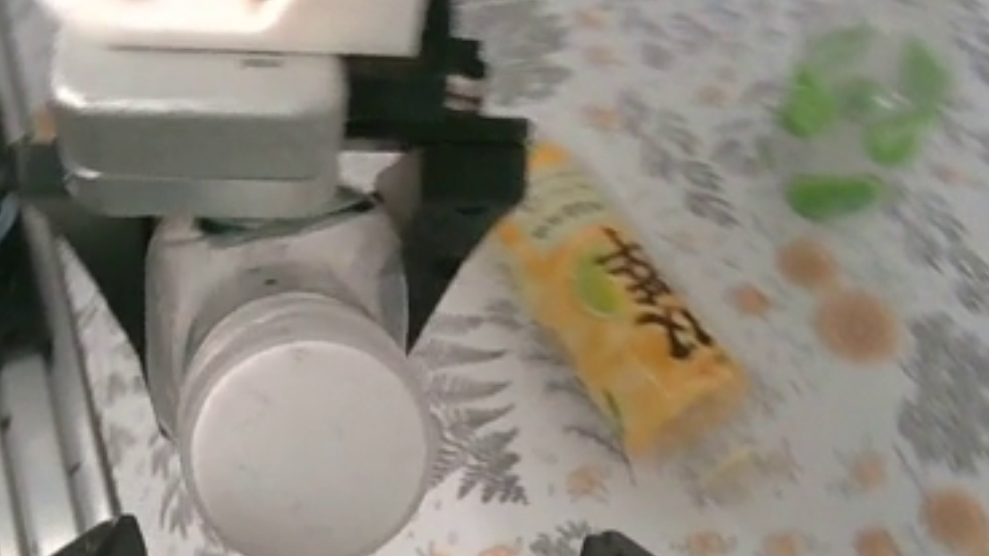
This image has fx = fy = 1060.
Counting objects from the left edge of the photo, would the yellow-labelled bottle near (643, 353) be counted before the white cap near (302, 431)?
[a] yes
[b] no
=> b
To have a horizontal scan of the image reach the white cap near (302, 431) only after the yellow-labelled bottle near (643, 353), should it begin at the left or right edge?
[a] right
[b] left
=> a
